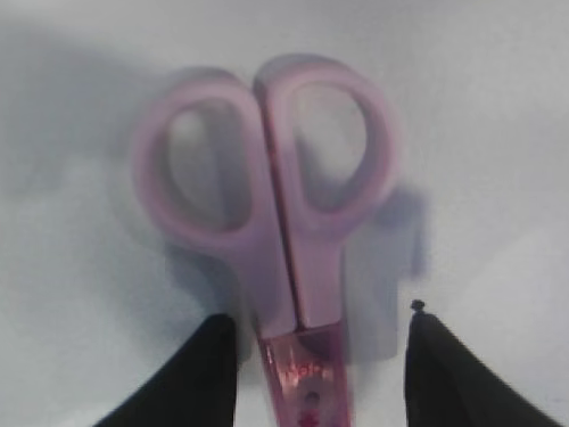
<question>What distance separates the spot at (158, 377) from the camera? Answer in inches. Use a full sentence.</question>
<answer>From where the picture was taken, the spot at (158, 377) is about 3.6 in away.</answer>
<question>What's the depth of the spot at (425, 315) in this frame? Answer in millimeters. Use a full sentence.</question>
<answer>The z-distance from the camera to the spot at (425, 315) is 116 mm.</answer>
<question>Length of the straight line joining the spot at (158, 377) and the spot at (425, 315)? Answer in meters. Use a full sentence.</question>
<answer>The segment joining the spot at (158, 377) and the spot at (425, 315) has a length of 0.055 m.</answer>
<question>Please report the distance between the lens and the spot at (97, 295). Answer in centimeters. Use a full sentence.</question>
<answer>The spot at (97, 295) has a depth from the camera of 11.8 cm.</answer>
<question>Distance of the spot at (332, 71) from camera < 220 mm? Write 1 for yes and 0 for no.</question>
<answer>1</answer>
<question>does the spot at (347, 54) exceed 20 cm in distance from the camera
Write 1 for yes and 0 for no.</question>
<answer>0</answer>
